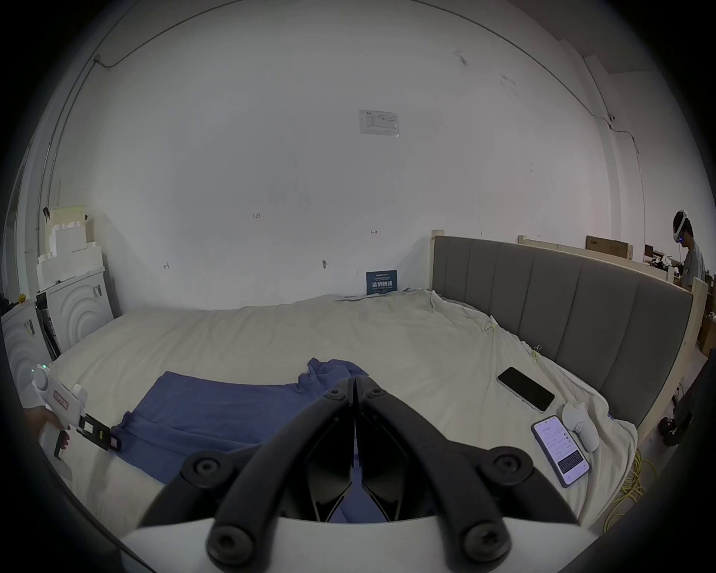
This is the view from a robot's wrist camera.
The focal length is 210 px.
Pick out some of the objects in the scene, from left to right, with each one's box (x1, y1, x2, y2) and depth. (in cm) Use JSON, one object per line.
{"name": "white paper notice", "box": [359, 110, 399, 136], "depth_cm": 93.3}
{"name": "dark blue sign", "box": [366, 270, 397, 295], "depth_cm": 117.4}

